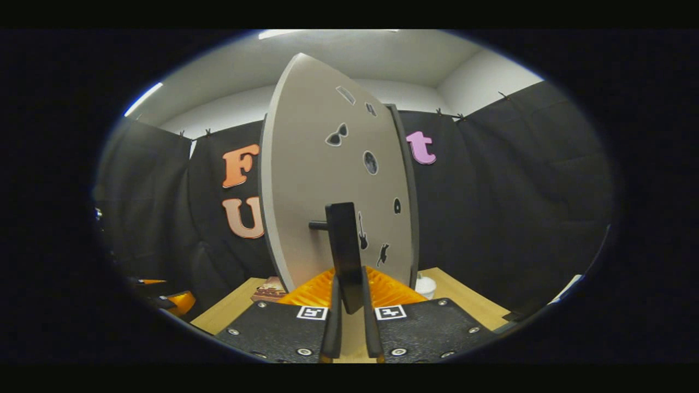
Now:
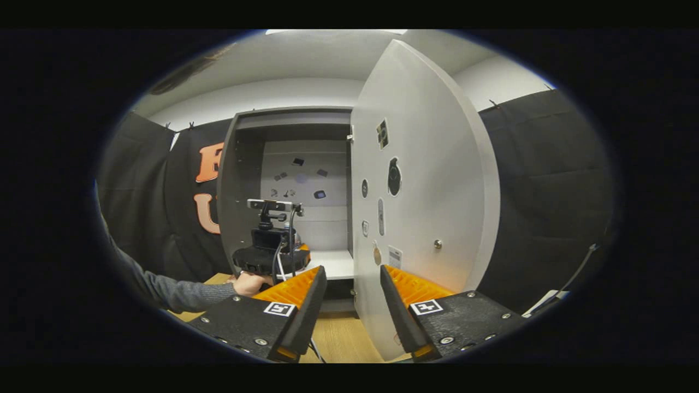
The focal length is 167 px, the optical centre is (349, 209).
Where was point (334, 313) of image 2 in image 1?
hidden
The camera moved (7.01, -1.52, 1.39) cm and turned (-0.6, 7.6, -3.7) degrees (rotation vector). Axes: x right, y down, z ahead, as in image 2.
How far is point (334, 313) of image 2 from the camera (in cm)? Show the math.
In image 1: hidden, so can't triangulate
Depth ≈ 50.0 cm
